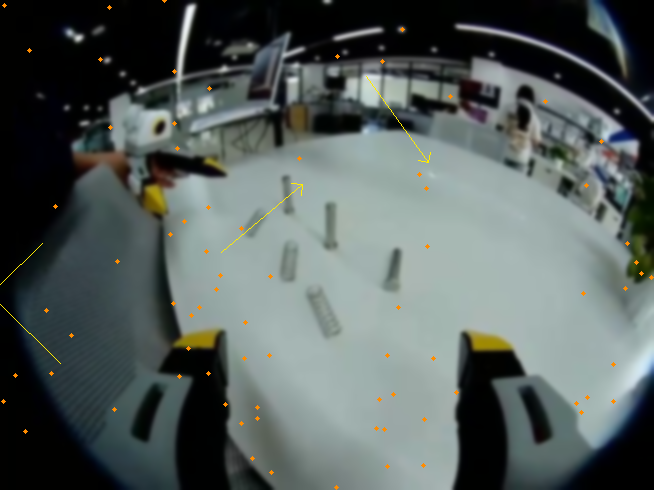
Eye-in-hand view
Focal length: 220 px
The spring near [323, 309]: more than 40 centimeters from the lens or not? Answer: Nope
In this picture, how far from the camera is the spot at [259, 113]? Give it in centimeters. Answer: Depth: 50.5 centimeters.
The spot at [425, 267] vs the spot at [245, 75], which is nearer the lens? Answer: The spot at [425, 267] is nearer the lens.
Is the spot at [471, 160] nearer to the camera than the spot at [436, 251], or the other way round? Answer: That's the spot at [436, 251].
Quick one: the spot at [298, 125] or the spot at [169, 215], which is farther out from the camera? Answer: The spot at [298, 125] is further.
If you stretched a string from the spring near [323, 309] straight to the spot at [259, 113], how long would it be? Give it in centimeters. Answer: ~56.0 centimeters
